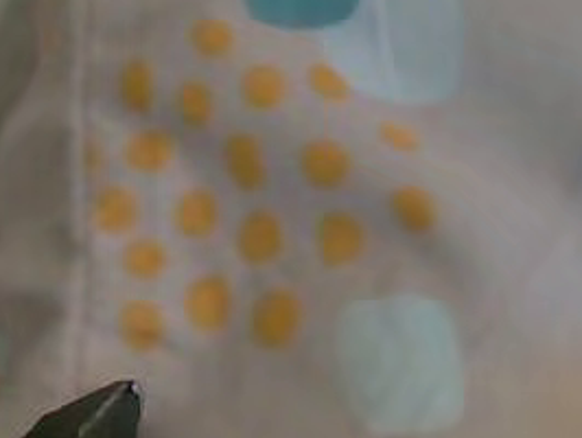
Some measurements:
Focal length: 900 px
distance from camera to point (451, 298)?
0.112 metres
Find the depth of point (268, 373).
0.112 metres
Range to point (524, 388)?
0.109 metres
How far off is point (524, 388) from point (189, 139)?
0.058 metres
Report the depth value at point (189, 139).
0.129 metres
